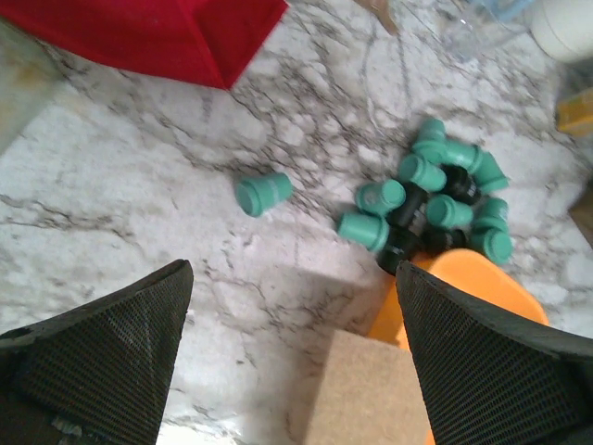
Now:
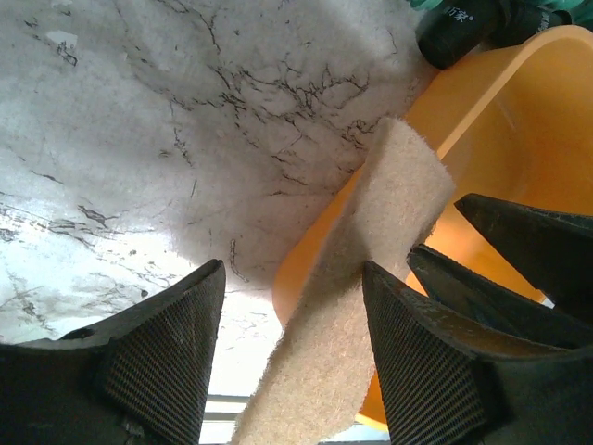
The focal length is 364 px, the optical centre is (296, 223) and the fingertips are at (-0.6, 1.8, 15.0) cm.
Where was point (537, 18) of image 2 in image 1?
[444, 239]
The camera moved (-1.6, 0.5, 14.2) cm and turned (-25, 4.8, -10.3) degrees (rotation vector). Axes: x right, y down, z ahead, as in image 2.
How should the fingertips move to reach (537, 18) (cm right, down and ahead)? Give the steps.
Same point in image 1: (444, 239)
Lens distortion: small
Corrected for the turn = (444, 239) rotated by (25, -4.8, 10.3) degrees = (427, 101)
Shift in x = 427 - 537 = -110 px
Pixels from centre = 427 - 296 = 131 px
Depth = (focal length * move right - pixels from centre * move ahead) / shift = (364 * (-1.6) - 131 * 14.2) / (-110) = (-582.4 - 1860.2) / (-110) = -2442.6 / (-110) = 22.2 cm
Right of the camera ≈ 14.9 cm
Down from the camera ≈ -12.7 cm
Offset = (right, down, depth) - fingertips = (14.9, -12.7, 22.2) - (-0.6, 1.8, 15.0) = (15.5, -14.5, 7.2) cm
Between the fingers? no
